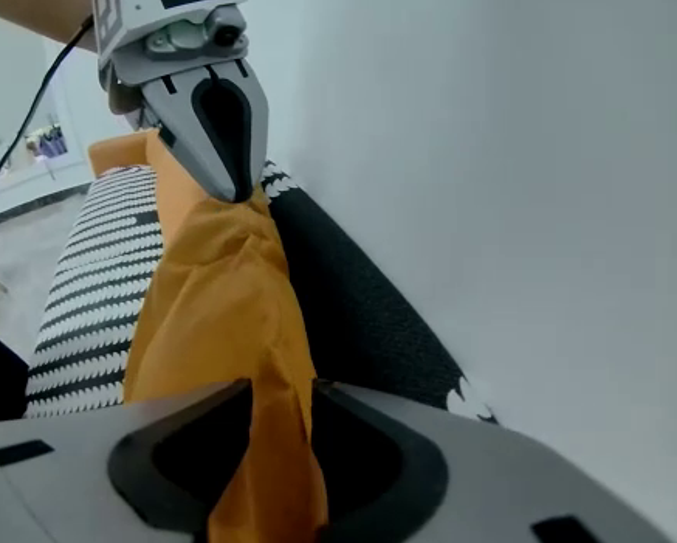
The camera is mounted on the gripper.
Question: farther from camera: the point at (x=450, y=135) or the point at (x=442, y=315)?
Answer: point at (x=442, y=315)

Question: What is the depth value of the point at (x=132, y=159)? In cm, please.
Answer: 82.3

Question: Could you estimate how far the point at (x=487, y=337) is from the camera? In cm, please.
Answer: 20.9

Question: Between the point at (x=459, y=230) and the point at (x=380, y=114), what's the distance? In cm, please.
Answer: 15.1

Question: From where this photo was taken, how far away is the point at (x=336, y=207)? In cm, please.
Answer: 34.9

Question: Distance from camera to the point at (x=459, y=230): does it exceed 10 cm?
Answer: Yes.

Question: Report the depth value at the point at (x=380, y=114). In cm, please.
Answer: 23.6

